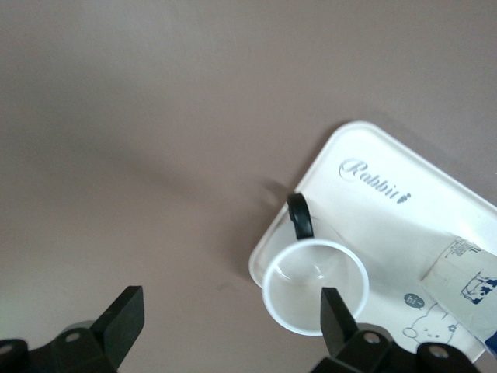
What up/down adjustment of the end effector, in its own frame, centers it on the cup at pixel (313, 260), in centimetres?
down 3.7
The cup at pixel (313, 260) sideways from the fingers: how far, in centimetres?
right 8.3
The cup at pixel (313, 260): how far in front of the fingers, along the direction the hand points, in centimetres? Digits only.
18.5
